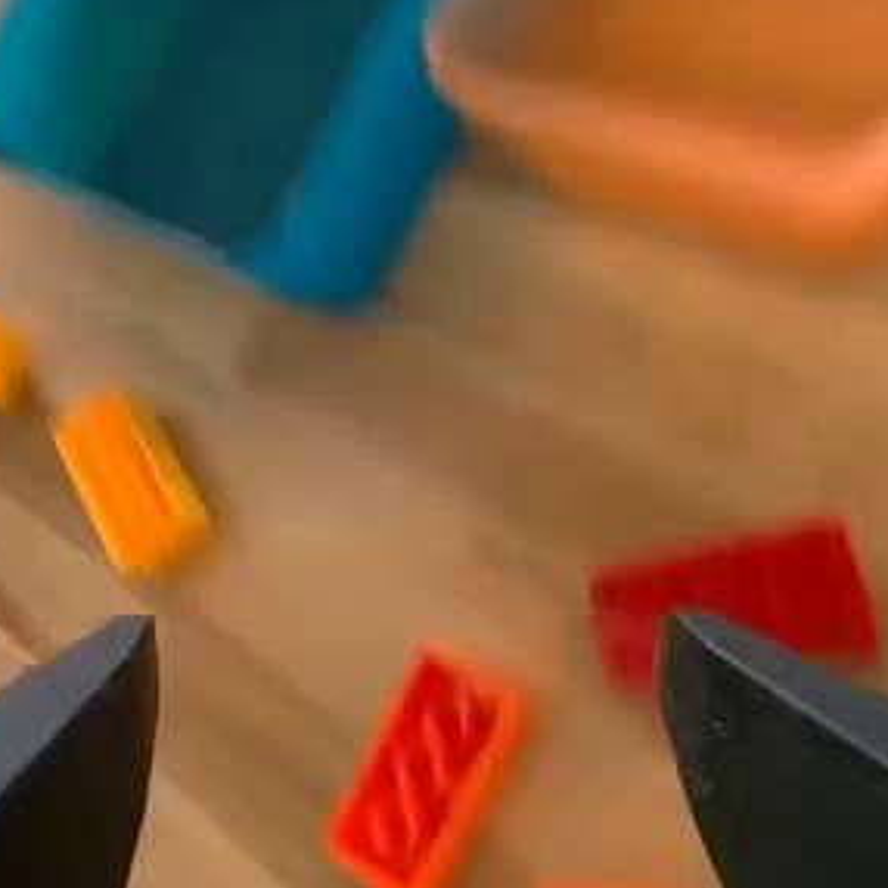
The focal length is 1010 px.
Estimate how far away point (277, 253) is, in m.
0.30
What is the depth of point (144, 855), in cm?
34.1
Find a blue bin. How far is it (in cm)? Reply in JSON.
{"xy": [197, 85], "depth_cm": 41.7}
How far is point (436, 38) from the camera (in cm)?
27.3
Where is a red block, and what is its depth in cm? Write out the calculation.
Pixel: (777, 582)
Endpoints: (594, 621), (865, 589)
Apparent size = √((865 − 594)² + (621 − 589)²) = 273 px
Real size ≈ 6.5 cm
Distance = focal length × real size / apparent size = 1010 × 6.5 / 273 = 24.0 cm
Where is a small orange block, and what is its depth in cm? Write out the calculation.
Pixel: (451, 731)
Endpoints: (372, 885), (483, 673)
Apparent size = √((483 − 372)² + (885 − 673)²) = 239 px
Real size ≈ 6.6 cm
Distance = focal length × real size / apparent size = 1010 × 6.6 / 239 = 27.9 cm
